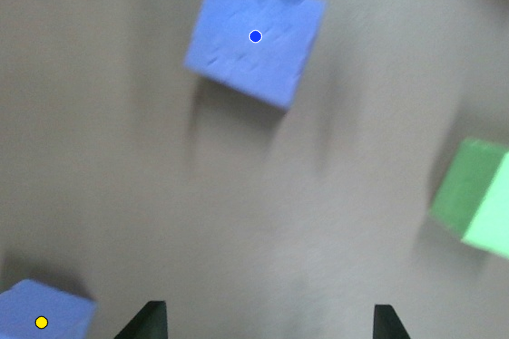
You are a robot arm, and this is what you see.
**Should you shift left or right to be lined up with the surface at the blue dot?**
left

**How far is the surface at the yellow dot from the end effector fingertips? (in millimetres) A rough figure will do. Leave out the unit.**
199

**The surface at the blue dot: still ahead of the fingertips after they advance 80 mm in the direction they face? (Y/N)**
N

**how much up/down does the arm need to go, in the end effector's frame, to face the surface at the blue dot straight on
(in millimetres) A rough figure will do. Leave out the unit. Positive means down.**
-142

